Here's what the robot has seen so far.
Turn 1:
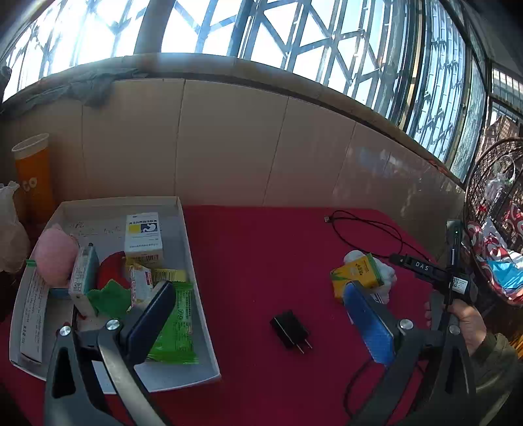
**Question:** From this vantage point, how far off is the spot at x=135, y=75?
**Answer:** 23.4 cm.

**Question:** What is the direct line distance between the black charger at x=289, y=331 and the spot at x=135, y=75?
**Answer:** 46.0 cm.

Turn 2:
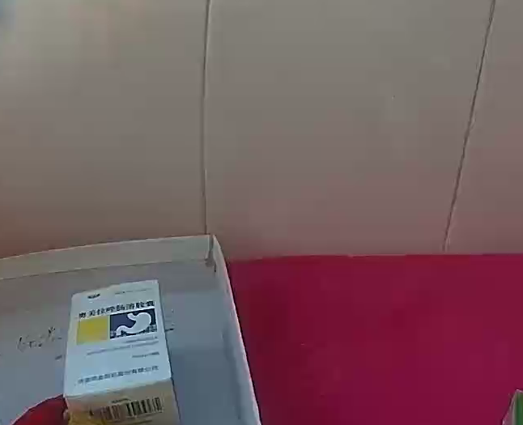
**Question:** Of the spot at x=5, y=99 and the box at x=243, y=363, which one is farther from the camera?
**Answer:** The spot at x=5, y=99.

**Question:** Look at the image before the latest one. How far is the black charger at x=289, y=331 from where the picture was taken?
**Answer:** 20.5 cm.

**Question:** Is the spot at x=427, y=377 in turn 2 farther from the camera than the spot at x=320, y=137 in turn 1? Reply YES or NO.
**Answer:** NO.

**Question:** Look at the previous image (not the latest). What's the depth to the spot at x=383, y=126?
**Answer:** 49.7 cm.

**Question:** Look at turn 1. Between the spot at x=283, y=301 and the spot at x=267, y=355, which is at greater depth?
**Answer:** The spot at x=283, y=301.

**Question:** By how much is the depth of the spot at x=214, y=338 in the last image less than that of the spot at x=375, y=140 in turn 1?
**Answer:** 16.6 cm.

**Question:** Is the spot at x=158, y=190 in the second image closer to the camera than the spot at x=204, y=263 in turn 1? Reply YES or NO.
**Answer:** NO.

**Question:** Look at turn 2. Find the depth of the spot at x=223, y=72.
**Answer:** 33.6 cm.

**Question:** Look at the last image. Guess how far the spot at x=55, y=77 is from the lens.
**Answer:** 32.4 cm.

